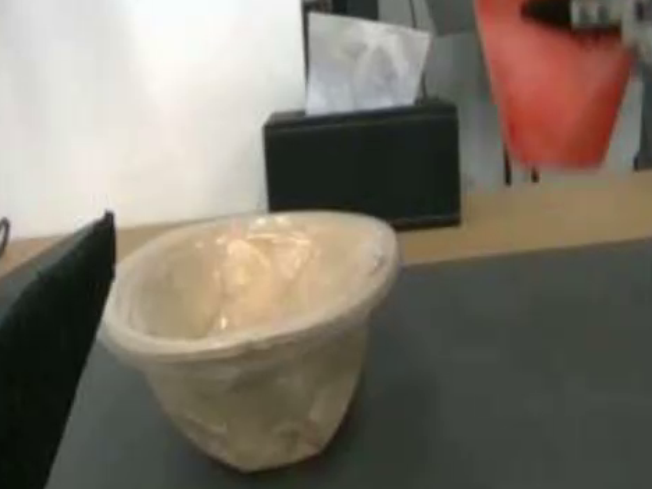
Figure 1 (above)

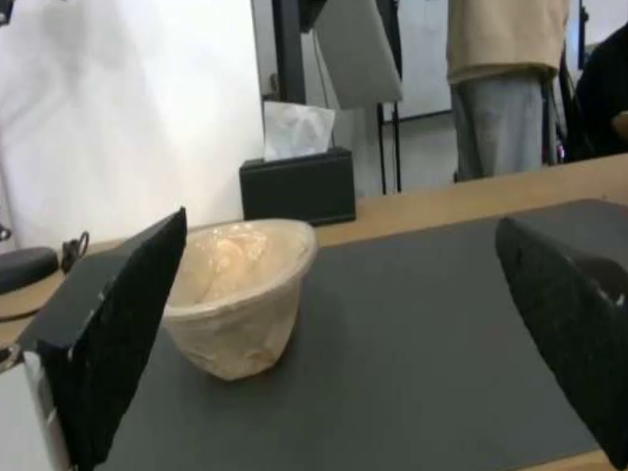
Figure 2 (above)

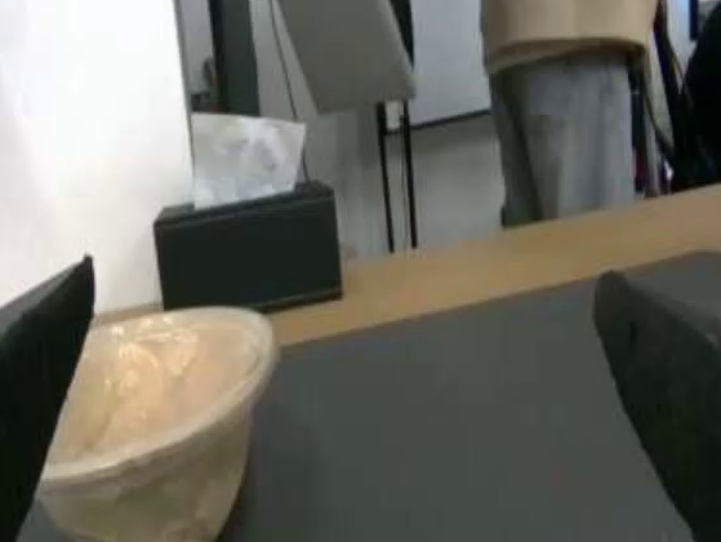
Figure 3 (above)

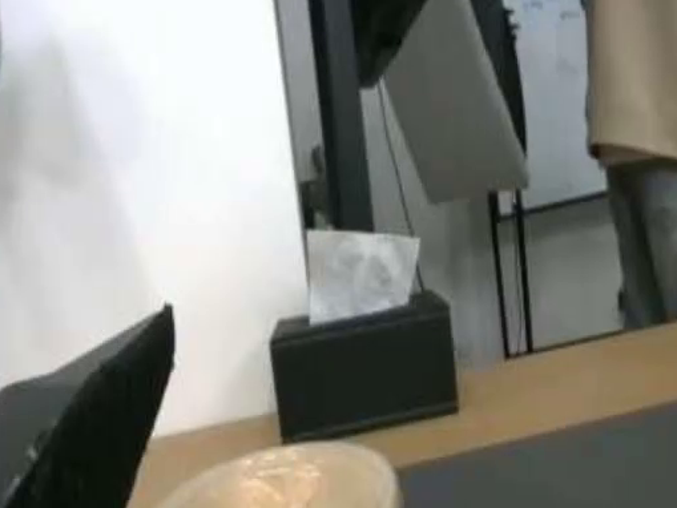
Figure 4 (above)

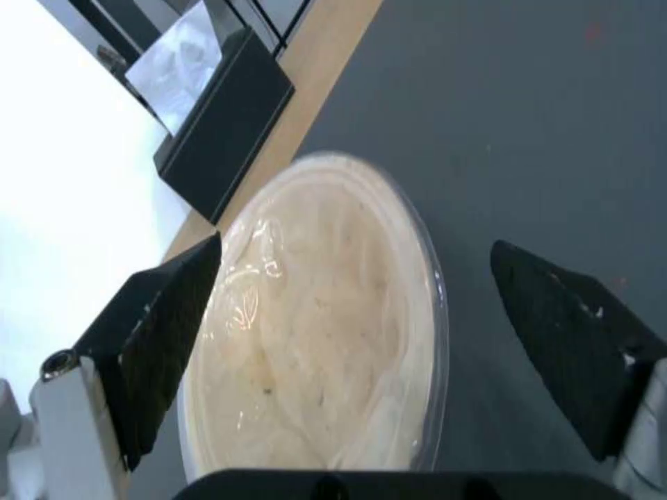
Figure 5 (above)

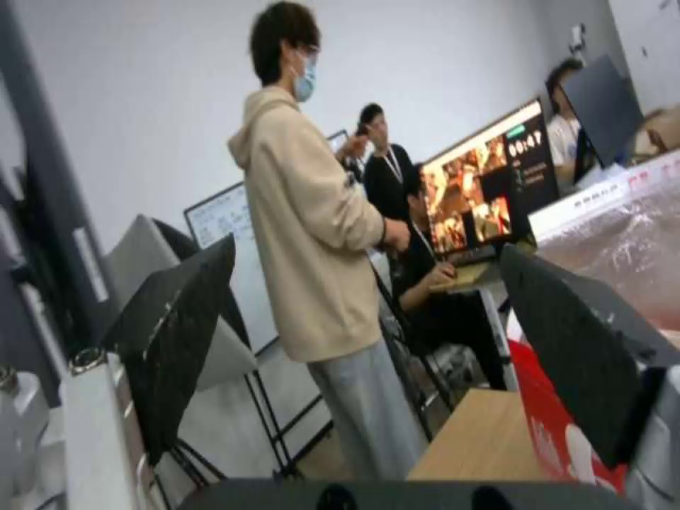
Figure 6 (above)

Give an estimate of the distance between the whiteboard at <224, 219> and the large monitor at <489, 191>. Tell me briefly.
About 184.0 centimeters, straight-line.

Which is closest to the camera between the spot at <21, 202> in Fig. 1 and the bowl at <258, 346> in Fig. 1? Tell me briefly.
I'd say the bowl at <258, 346> in Fig. 1.

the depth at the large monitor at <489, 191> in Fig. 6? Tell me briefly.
It's 146.4 centimeters away.

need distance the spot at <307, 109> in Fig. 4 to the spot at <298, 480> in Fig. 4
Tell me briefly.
Around 261.5 centimeters, point to point.

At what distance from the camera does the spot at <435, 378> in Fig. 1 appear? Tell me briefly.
Roughly 41.0 centimeters from the viewpoint.

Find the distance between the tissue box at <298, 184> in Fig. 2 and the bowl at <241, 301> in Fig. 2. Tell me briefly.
Best guess: 43.3 centimeters.

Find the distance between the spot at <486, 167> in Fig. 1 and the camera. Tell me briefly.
About 290.0 centimeters.

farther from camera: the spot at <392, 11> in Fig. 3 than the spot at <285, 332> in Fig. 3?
yes

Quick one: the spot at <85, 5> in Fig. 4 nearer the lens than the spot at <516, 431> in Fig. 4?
no

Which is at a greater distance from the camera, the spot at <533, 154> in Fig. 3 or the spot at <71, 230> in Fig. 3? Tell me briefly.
The spot at <533, 154> in Fig. 3 is further.

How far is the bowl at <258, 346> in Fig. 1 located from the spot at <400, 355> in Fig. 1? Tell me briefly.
I'd say 19.2 centimeters.

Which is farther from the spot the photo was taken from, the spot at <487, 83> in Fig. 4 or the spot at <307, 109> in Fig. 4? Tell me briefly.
It would be the spot at <307, 109> in Fig. 4.

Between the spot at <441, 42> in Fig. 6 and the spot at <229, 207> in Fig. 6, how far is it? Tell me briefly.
The distance is about 279.4 centimeters.

